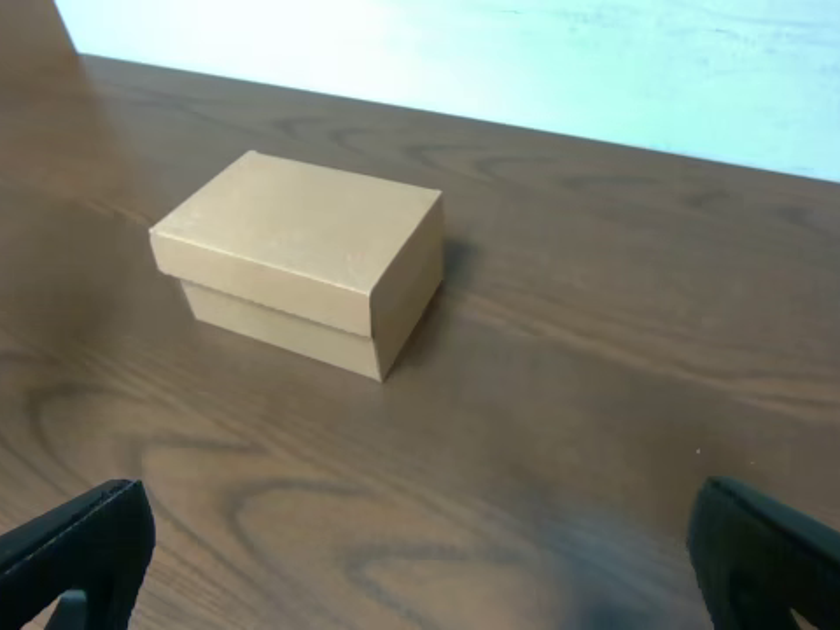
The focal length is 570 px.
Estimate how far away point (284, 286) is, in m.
0.415
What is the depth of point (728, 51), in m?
0.594
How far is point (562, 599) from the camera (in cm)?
34.0
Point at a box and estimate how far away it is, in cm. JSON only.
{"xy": [300, 245], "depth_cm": 42.3}
